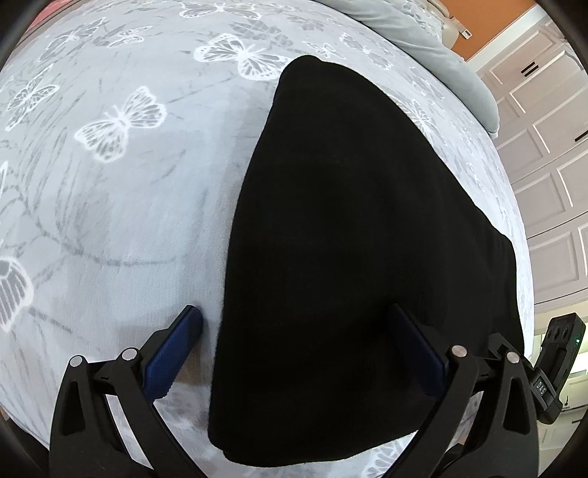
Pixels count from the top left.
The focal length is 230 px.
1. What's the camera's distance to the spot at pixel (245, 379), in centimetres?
around 9.4 cm
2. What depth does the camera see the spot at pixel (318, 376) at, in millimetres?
around 102 mm
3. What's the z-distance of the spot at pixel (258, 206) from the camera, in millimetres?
around 115 mm
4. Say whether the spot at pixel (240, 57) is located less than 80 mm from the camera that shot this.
nope
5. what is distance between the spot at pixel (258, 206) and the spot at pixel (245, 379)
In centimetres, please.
around 8.8 cm
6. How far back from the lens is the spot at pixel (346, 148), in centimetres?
around 12.8 cm
